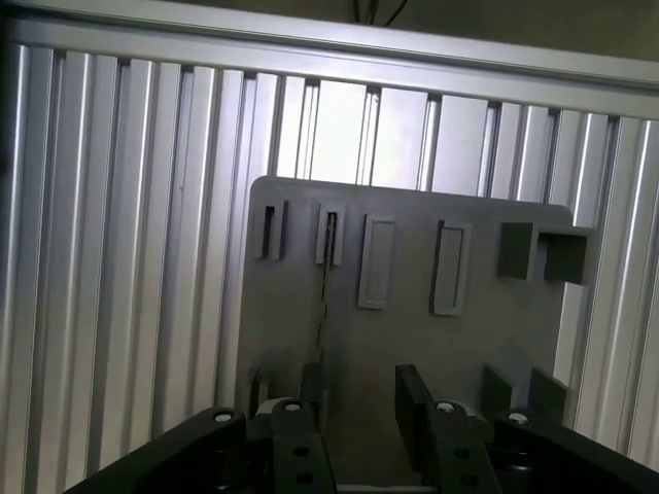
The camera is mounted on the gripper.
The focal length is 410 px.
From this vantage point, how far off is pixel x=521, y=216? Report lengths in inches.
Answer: about 10.2 inches
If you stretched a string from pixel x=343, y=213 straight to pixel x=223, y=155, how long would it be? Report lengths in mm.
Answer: about 90 millimetres
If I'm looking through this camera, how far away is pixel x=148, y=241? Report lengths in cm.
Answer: about 26.1 centimetres
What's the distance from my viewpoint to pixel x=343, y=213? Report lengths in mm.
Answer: about 234 millimetres
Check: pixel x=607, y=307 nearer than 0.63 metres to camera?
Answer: yes
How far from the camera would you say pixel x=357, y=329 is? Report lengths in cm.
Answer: about 26.0 centimetres
